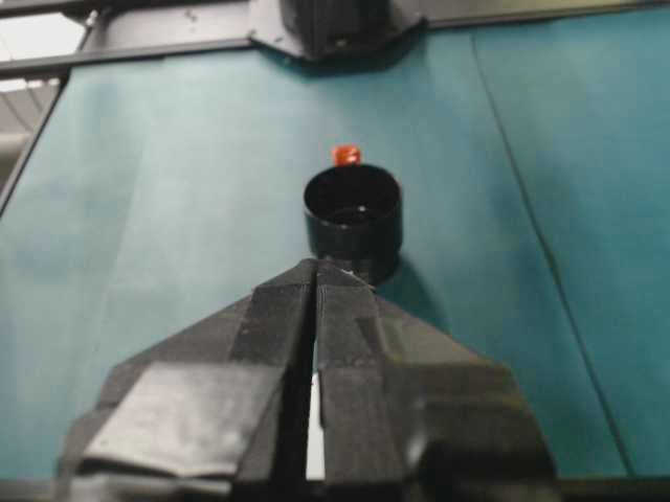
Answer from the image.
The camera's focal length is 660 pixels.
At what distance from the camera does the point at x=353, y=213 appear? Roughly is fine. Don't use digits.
fifty-three centimetres
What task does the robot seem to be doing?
It seems to be reaching toward a black cup-like container, perhaps to grasp it or put something in it.
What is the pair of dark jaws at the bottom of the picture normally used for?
Gripping and picking up objects
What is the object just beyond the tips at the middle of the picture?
It is a round, black, open-topped container that looks like a cup.
